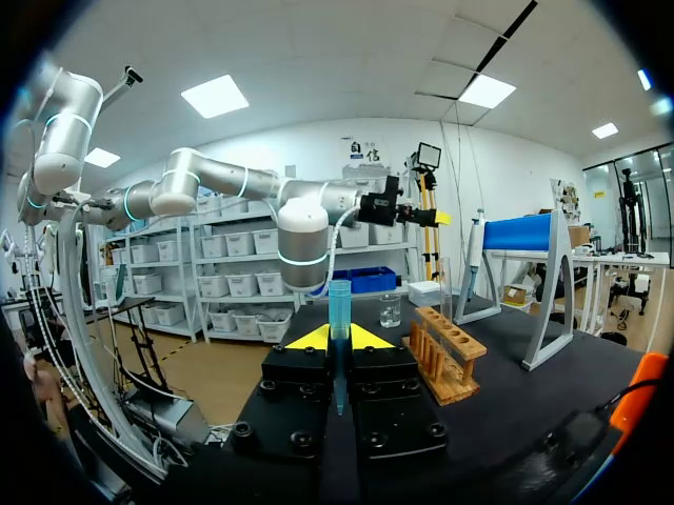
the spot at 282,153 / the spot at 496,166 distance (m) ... 3.1
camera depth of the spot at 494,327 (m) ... 0.4
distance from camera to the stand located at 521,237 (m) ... 0.3
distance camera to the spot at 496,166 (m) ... 2.6
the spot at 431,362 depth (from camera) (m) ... 0.3
